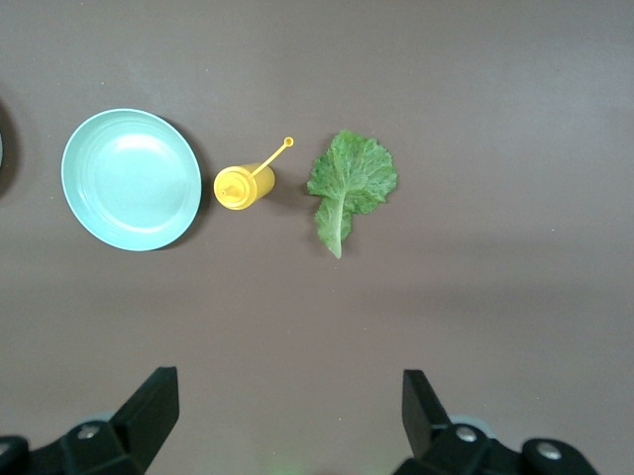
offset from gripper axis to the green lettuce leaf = 6.1 centimetres to the right, then 10.1 centimetres up
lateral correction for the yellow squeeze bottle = left
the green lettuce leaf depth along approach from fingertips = 38.0 centimetres
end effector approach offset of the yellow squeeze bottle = 25.2 centimetres
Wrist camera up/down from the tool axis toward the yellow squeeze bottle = up
